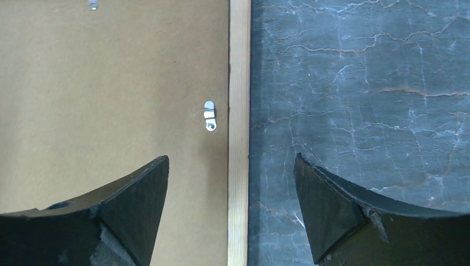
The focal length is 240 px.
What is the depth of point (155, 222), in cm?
12.3
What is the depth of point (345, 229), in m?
0.082
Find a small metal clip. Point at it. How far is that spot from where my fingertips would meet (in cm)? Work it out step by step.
Where the fingertips would meet: pixel (231, 160), depth: about 15.0 cm
Small metal clip: pixel (209, 106), depth: about 19.4 cm
Forward = object depth - fingertip depth = 19.4 - 15.0 = 4.4 cm
Right of the fingertips: about -1.8 cm
Down from the fingertips: about -3.9 cm
Total distance = sqrt(forward^2 + right^2 + down^2) = sqrt(4.4^2 + (-1.8)^2 + (-3.9)^2) = 6.1 cm
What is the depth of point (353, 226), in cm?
7.6
